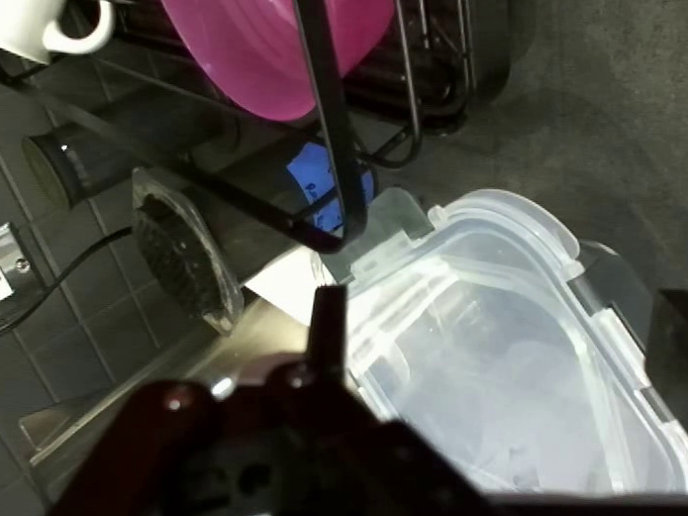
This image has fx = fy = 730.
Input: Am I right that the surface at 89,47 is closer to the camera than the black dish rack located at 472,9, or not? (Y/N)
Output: N
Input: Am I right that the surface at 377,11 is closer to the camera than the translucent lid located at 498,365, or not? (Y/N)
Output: Y
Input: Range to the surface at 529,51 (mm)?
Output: The surface at 529,51 sits about 307mm away.
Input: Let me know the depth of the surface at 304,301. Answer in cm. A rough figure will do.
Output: Approximately 49cm.
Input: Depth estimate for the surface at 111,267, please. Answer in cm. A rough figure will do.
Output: The camera is 64cm from the surface at 111,267.
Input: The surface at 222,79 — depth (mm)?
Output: Estimated at 315mm.
